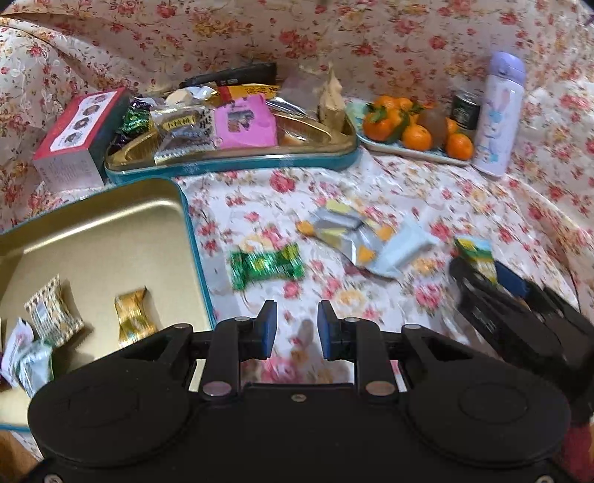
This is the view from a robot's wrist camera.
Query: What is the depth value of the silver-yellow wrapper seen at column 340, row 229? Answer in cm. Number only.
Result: 23.2
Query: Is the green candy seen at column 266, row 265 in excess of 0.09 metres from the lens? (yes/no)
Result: yes
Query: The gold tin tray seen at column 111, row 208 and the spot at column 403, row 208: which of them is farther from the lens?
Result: spot at column 403, row 208
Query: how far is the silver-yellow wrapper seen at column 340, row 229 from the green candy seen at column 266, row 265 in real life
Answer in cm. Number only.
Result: 6.9
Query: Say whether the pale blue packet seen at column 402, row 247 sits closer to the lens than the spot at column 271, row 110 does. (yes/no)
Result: yes
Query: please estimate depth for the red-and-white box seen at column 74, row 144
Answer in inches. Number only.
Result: 8.7
